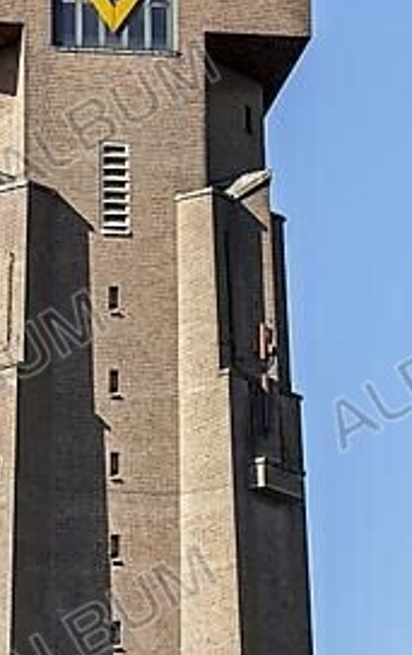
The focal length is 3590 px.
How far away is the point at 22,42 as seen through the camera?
6850cm

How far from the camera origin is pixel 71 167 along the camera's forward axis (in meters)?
68.0

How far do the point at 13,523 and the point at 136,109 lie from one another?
8.80m

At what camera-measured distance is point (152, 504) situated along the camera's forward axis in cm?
6648

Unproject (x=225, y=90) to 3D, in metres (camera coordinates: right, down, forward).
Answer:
(0.38, -4.64, 70.08)

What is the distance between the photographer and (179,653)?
6555 cm

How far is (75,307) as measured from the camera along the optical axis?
2646 inches

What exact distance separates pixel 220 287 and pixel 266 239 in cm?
192

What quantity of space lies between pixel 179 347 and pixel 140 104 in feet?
15.8

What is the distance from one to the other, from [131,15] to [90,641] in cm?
1236

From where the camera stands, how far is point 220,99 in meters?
69.8

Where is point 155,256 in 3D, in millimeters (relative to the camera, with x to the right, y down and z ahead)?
(-955, -1341, 67823)

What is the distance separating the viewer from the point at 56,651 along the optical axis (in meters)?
64.8

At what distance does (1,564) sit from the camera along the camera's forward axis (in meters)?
64.6

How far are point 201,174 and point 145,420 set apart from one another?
16.3ft

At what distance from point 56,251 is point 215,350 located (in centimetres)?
352

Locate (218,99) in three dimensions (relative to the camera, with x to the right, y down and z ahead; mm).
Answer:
(237, -4425, 69711)

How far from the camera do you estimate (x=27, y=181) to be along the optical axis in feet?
221
